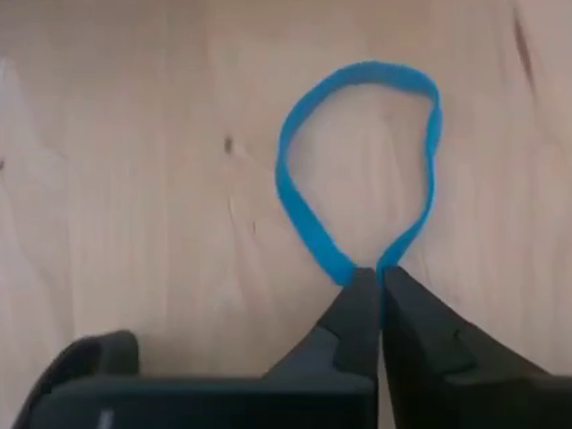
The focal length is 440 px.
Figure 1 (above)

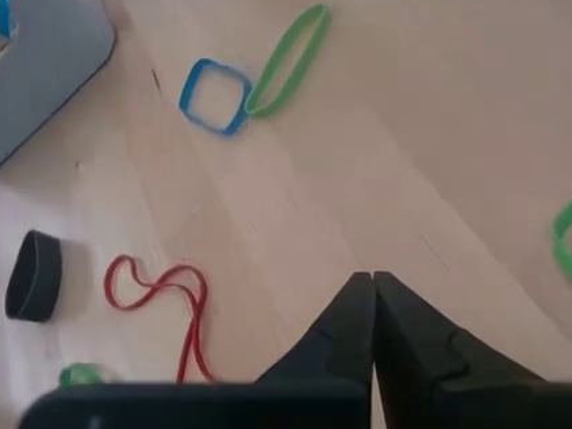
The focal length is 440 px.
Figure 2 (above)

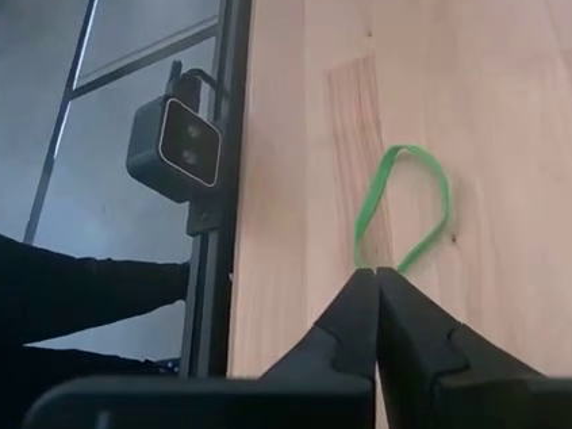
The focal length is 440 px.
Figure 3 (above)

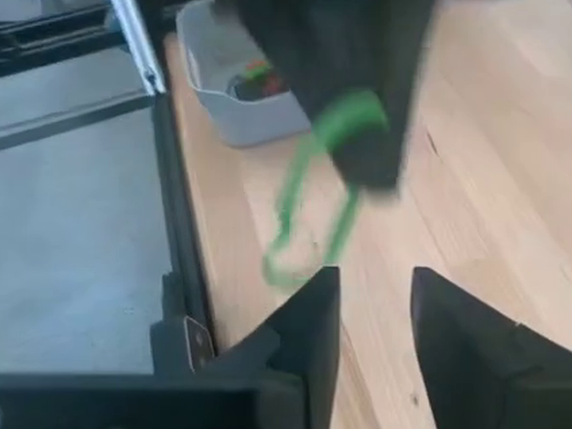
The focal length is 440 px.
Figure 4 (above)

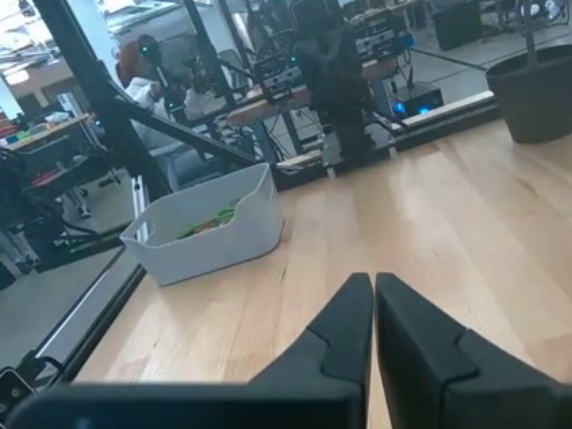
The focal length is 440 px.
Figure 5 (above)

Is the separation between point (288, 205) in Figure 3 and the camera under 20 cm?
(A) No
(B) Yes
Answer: A
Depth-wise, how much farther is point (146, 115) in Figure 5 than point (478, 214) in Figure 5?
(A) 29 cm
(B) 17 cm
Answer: A
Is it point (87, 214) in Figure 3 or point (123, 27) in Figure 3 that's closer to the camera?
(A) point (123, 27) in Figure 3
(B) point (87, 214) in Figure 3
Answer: B
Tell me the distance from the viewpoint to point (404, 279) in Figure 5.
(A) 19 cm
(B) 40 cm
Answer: B
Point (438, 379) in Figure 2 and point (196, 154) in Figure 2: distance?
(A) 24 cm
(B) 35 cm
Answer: A
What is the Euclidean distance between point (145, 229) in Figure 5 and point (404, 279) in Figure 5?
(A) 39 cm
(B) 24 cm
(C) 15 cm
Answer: A
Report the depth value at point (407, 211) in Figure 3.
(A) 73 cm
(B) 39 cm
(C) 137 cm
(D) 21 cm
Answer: D
